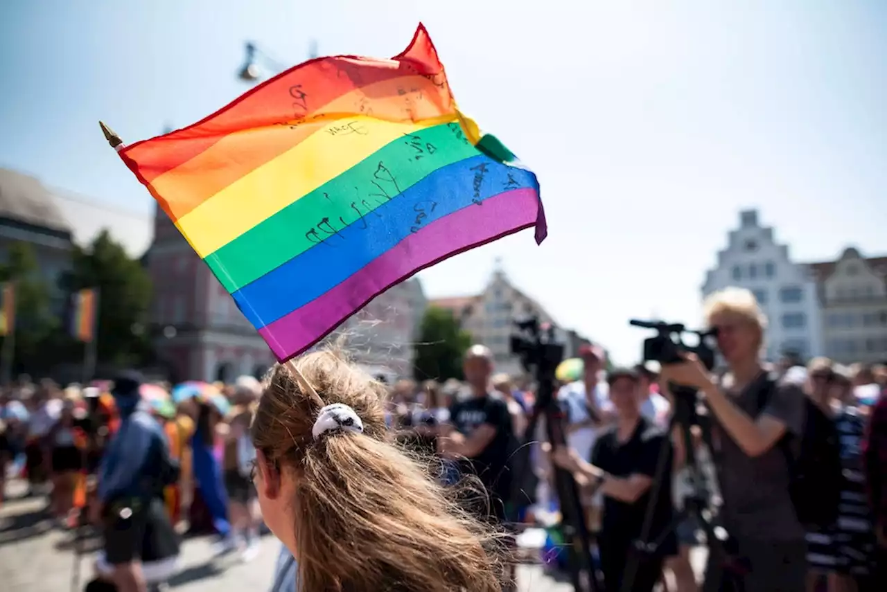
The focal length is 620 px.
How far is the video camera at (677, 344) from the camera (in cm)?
259.2
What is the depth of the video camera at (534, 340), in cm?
340.6
